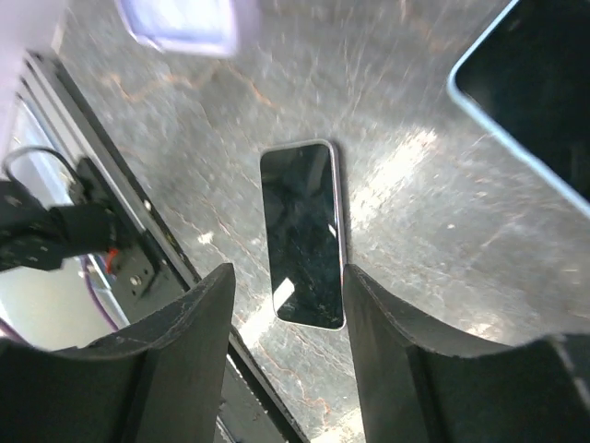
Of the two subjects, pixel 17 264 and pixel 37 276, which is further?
pixel 37 276

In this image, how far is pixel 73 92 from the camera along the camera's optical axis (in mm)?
481

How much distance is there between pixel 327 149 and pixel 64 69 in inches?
17.10

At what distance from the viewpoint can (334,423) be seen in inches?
11.85

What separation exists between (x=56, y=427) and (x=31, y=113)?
66.3 cm

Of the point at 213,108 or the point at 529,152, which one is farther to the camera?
the point at 213,108

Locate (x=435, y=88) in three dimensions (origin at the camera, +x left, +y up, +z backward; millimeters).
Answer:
(-91, 86, -229)

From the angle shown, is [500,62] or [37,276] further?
[37,276]

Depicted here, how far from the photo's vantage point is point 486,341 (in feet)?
0.24

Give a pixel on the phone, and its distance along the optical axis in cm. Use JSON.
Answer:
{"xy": [302, 235], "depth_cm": 28.8}

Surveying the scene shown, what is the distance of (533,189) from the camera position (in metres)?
0.21

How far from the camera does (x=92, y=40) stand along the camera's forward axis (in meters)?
0.44

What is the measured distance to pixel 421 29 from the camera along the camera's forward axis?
230 millimetres

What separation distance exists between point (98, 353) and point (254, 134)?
0.27m

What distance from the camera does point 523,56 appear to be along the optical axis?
0.631 ft

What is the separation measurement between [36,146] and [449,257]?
0.60 metres

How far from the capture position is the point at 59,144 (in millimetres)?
515

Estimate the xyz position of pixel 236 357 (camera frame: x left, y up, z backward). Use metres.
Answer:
(0.057, -0.135, -0.359)
